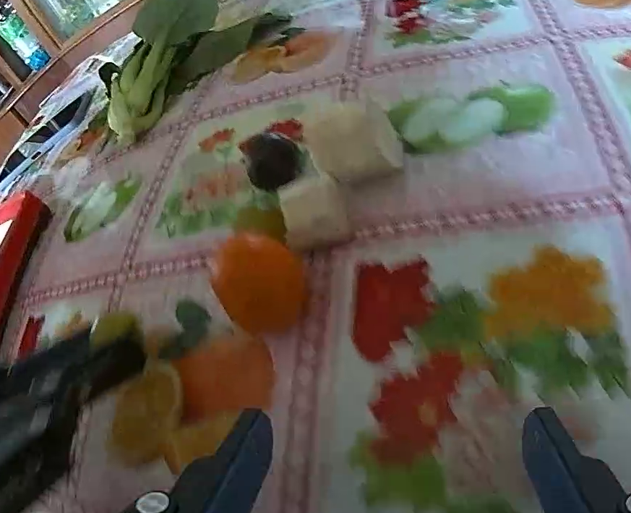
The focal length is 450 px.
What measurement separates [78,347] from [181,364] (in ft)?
0.163

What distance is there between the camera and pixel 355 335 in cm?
15.2

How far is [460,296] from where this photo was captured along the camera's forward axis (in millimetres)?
142

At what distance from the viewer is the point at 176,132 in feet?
0.976

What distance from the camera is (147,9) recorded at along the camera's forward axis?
1.173 ft

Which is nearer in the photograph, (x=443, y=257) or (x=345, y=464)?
(x=345, y=464)

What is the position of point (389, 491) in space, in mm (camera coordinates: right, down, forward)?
(20, 69, 117)

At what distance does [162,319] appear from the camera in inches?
7.82

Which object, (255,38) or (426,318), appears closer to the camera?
(426,318)

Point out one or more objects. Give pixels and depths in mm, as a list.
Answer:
- orange [258, 281]: 149 mm

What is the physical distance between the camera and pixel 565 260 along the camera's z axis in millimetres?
132

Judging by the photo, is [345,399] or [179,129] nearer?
[345,399]

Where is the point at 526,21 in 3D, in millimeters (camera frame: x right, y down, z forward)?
(118, -146, 219)

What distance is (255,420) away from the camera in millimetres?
106

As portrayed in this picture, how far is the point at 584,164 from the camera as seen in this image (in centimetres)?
14.8

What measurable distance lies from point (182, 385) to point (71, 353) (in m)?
0.055

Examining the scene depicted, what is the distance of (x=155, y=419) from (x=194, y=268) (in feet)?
0.236
